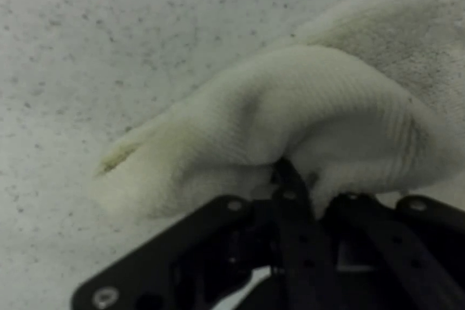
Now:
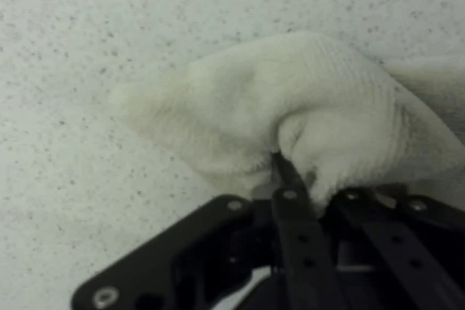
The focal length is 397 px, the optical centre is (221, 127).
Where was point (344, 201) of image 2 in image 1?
on the gripper
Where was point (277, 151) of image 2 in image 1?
moved
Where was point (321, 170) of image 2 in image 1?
moved
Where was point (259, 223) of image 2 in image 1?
on the gripper
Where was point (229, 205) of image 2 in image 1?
on the gripper
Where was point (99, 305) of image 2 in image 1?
on the gripper
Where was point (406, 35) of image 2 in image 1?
out of view
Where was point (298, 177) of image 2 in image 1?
on the gripper
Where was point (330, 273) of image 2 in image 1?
on the gripper
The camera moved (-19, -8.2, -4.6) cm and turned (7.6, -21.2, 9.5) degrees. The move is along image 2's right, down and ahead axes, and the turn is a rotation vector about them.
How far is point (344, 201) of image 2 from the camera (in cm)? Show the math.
In image 1: it moves with the camera, so can't triangulate
Depth by eye ≈ 12.4 cm
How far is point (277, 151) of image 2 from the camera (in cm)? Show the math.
In image 1: it moved, so can't triangulate
Depth by eye ≈ 16.2 cm
